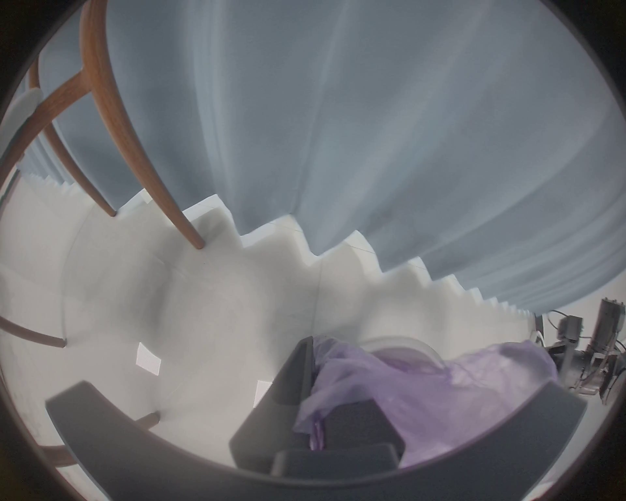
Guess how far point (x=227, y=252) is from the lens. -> Its depth is about 37 centimetres.
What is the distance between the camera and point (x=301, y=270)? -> About 40 centimetres from the camera.
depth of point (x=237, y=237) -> 40 centimetres, roughly.
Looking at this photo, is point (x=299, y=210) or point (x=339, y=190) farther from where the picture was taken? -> Looks like point (x=299, y=210).
